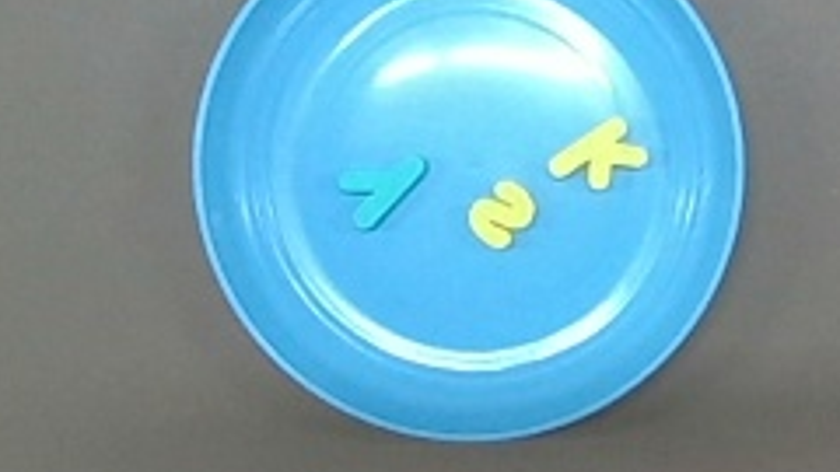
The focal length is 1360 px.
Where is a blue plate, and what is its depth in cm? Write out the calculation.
Position in the image: (470, 162)
Endpoints: (197, 166), (743, 166)
Size in the image = 743 - 197 = 546 px
Physical size: about 19.6 cm
Depth = focal length * physical size / size in the image = 1360 * 19.6 / 546 = 48.8 cm
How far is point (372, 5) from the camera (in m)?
0.50
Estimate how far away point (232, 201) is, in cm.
49.0
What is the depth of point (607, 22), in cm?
49.7
